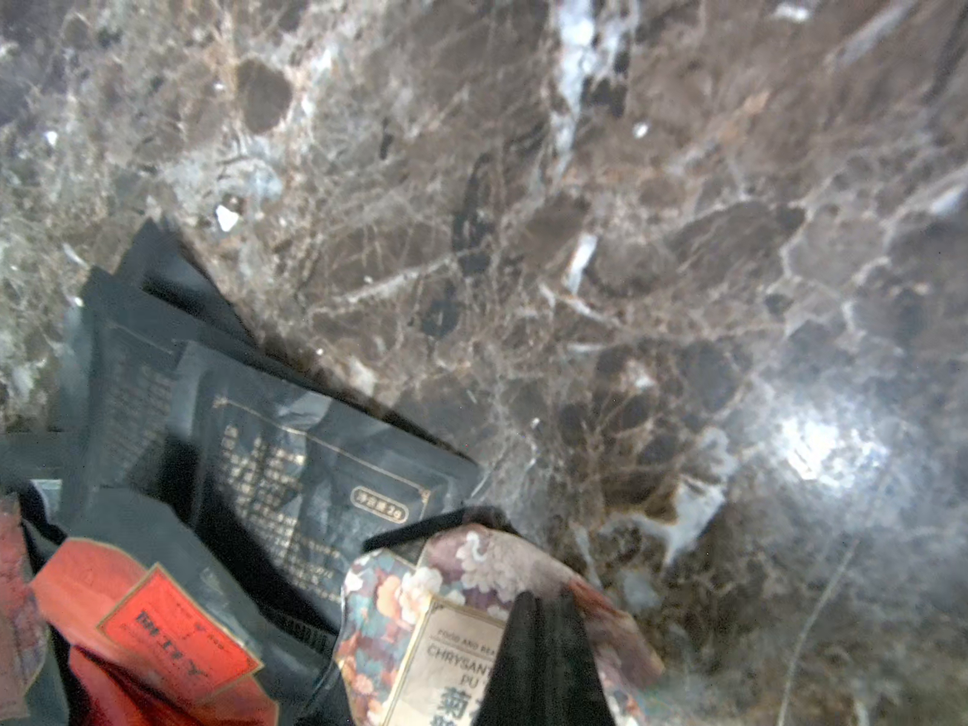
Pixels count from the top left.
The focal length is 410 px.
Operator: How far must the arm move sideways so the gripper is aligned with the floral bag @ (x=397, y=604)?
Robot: Left 3.5 cm
